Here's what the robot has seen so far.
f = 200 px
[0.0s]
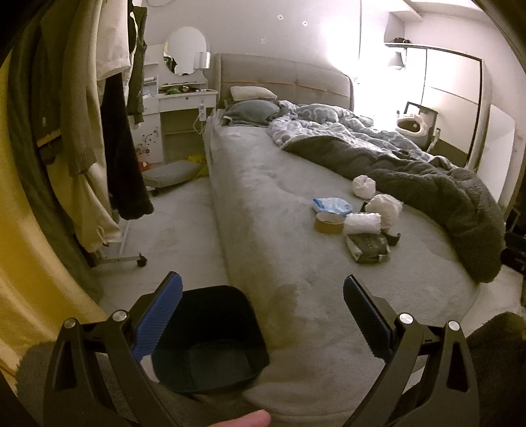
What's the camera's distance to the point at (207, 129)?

1.435 metres

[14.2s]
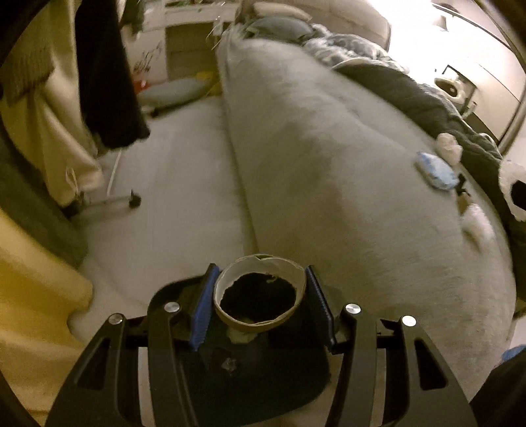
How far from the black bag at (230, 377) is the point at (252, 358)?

0.075 metres

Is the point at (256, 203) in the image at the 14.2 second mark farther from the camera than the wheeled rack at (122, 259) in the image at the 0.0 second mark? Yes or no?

No

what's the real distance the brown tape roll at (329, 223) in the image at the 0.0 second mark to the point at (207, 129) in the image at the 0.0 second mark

1.405 metres

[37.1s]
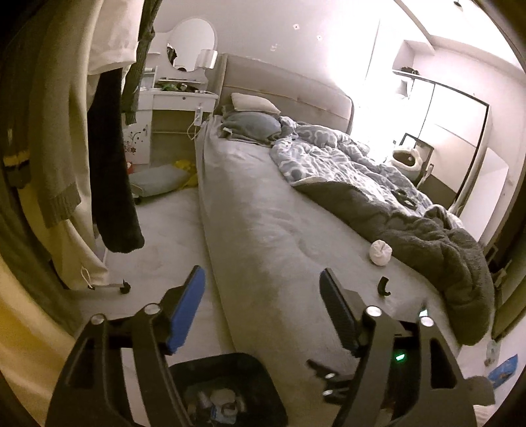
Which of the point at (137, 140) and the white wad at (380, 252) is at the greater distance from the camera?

The point at (137, 140)

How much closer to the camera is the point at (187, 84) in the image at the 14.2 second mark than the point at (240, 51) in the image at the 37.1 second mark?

0.324 metres

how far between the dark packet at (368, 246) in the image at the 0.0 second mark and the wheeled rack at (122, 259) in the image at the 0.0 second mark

0.894 metres

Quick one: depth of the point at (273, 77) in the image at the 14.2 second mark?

0.395 metres

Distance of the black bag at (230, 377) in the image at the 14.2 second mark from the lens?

0.364 metres

